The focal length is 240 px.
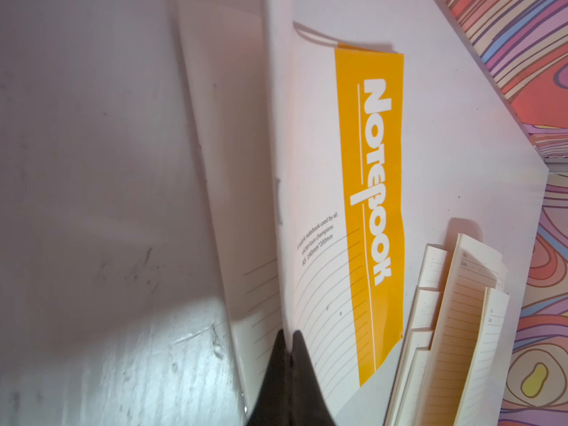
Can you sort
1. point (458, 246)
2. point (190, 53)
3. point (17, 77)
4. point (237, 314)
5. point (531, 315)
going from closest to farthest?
point (17, 77)
point (190, 53)
point (237, 314)
point (458, 246)
point (531, 315)

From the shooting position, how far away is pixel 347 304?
152 mm

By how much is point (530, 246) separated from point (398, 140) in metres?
0.63

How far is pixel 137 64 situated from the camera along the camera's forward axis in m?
0.08

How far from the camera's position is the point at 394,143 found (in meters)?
0.16

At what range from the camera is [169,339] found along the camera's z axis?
0.308 feet

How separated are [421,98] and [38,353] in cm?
24.0

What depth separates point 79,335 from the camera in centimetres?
7.7

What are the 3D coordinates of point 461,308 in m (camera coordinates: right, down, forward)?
(0.180, 0.091, 0.240)

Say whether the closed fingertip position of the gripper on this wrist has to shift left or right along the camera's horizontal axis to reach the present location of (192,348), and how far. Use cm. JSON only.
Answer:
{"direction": "left", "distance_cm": 3.9}

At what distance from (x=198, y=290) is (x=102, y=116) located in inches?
2.57

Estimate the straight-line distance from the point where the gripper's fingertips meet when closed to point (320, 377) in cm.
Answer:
6.5

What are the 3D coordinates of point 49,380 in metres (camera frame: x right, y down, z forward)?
(-0.072, 0.048, 0.074)

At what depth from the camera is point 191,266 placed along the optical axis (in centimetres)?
9.5

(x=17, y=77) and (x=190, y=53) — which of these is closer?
(x=17, y=77)

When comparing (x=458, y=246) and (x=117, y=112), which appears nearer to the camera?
(x=117, y=112)

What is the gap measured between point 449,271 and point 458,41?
195 millimetres

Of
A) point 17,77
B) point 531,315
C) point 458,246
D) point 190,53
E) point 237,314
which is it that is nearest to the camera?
point 17,77

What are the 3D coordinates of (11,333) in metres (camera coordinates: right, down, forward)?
(-0.076, 0.031, 0.068)

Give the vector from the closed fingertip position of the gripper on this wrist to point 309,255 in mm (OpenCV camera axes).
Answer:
(12, -29, 28)

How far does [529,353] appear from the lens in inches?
24.24

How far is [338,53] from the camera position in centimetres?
12.1

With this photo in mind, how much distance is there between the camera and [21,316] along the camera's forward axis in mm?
69

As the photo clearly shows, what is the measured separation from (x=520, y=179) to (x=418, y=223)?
353 millimetres

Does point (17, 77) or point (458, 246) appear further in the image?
point (458, 246)

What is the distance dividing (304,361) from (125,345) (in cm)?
6.3

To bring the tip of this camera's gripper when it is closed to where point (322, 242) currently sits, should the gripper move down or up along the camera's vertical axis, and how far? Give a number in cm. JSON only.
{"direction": "up", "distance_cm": 3.4}
